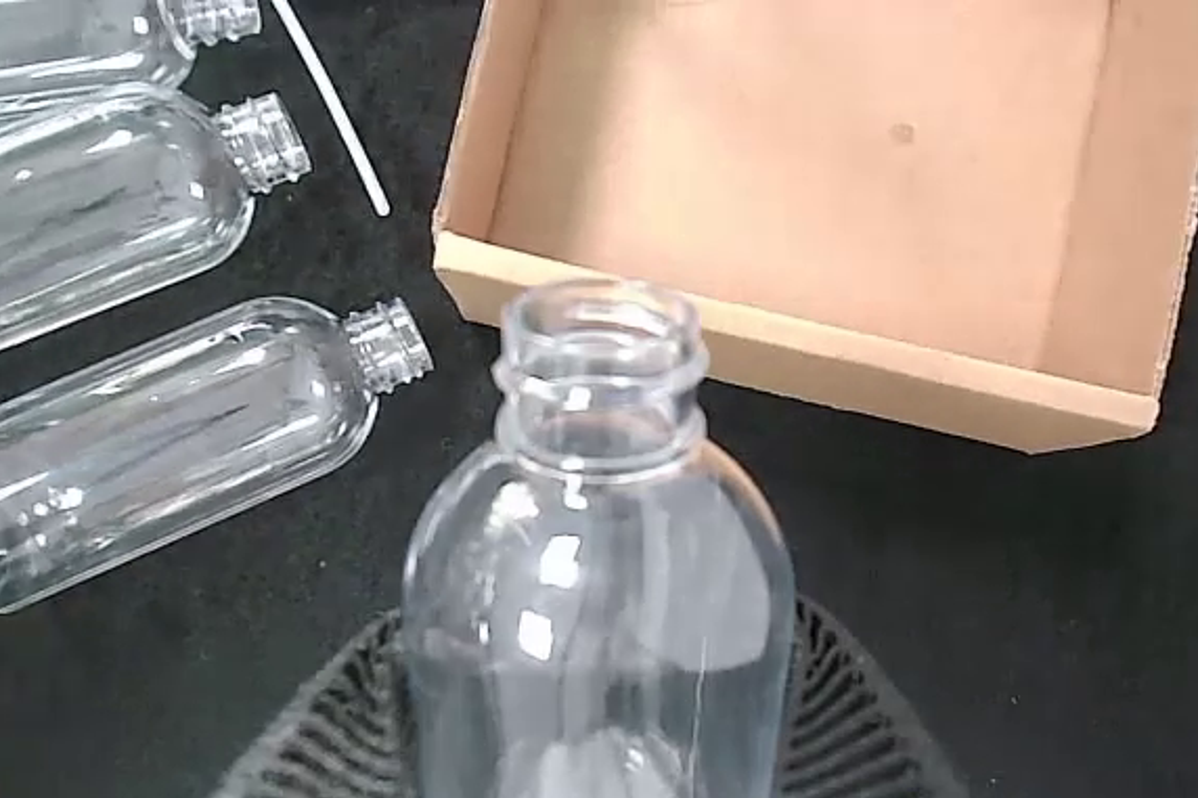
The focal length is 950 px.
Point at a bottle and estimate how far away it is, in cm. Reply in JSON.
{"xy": [151, 445], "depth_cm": 21.0}
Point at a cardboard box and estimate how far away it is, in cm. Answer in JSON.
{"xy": [918, 208], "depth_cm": 24.8}
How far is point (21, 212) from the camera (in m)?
0.210
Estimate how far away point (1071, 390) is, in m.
0.199
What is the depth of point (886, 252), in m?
0.247
